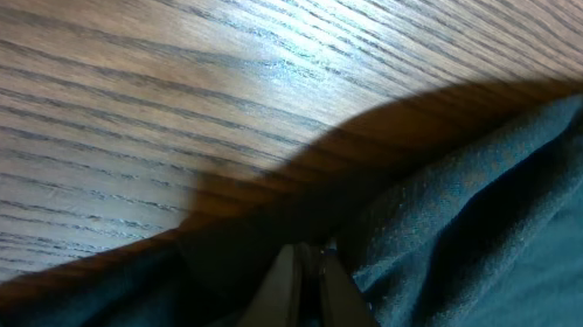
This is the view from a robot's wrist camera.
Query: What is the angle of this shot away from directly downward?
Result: 27°
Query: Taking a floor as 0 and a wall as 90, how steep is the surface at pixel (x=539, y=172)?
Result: 52°
